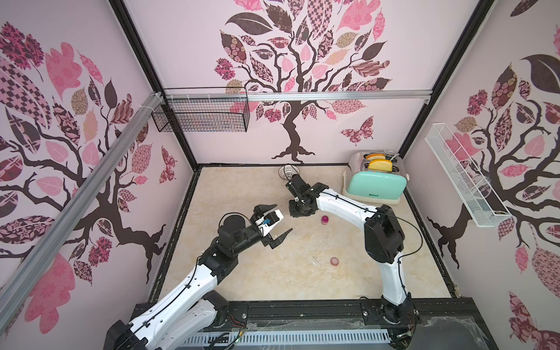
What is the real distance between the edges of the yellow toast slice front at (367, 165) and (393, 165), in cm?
10.9
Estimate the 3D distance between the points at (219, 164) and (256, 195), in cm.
32.8
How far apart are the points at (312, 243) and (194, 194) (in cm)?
66.3
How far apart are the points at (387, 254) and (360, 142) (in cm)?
77.4
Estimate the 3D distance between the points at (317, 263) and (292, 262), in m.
0.105
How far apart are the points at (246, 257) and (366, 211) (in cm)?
55.8
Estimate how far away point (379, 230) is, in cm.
51.7
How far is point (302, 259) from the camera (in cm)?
89.0
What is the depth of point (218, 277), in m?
0.537
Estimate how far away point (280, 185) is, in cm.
113.7
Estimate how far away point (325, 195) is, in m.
0.651
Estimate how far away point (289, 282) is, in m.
0.828
